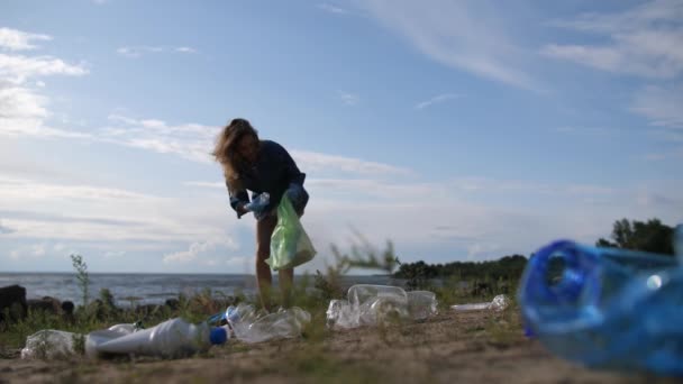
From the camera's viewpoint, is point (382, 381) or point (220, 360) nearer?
point (382, 381)

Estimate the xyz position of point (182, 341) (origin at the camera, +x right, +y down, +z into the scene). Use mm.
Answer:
(-863, 815, 3361)

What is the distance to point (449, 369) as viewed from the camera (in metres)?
2.31

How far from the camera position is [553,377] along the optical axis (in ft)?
6.53

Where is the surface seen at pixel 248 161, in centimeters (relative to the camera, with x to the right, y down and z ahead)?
(-71, -24, 474)

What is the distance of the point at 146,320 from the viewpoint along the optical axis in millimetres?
6938

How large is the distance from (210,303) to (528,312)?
2312mm

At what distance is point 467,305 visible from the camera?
5840mm

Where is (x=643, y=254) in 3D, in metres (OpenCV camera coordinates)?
(1.14, 0.24, 2.35)

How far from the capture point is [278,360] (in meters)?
2.71

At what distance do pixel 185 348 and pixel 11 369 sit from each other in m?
1.17

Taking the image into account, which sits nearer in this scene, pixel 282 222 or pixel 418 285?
pixel 282 222

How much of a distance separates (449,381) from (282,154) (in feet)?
9.82

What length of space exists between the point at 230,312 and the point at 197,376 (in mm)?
2162

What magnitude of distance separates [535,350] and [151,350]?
2.04 meters

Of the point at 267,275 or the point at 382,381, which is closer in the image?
the point at 382,381

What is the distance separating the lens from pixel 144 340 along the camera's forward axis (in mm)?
3395

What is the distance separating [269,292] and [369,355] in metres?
0.82

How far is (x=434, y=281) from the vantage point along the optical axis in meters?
7.05

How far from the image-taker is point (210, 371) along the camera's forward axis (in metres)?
2.62

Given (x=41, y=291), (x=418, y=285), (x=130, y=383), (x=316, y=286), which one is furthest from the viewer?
(x=41, y=291)

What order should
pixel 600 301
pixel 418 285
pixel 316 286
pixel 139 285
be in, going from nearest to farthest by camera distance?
pixel 600 301 < pixel 316 286 < pixel 418 285 < pixel 139 285

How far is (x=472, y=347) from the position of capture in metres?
2.79
